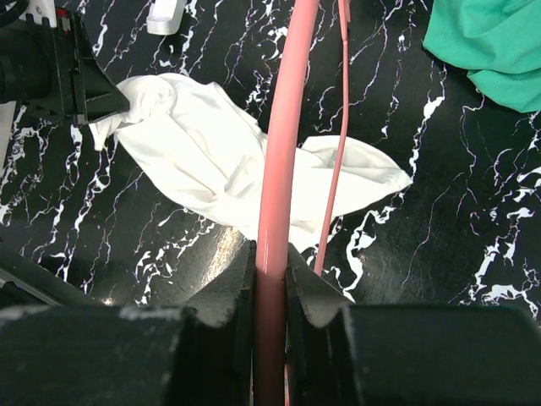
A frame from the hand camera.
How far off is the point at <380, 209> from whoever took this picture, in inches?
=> Estimated at 13.6 inches.
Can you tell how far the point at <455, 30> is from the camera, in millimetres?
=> Somewhere near 326 millimetres.
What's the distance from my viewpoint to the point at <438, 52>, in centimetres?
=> Around 34.1 centimetres.
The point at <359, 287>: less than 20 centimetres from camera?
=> No
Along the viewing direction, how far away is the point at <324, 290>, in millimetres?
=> Depth: 90 millimetres.
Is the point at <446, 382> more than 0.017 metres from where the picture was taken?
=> Yes
